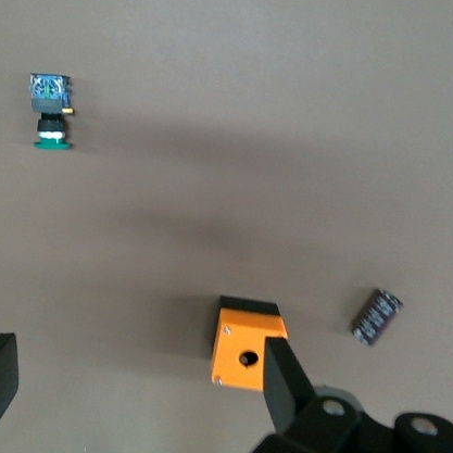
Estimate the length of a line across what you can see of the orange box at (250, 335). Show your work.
Real size ≈ 9.8 cm
Edge pixels: (243, 388), (256, 301)
Size in pixels = √((256 - 243)² + (388 - 301)²) = 88 px
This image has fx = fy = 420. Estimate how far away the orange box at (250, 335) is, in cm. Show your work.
Depth = focal length · real size / size in pixels = 420 · 9.8 / 88 = 46.8 cm
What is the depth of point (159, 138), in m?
0.465
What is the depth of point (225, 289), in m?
0.508
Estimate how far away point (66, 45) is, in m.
0.445
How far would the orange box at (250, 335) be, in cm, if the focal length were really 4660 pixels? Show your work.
Depth = focal length · real size / size in pixels = 4660 · 9.8 / 88 = 519.0 cm
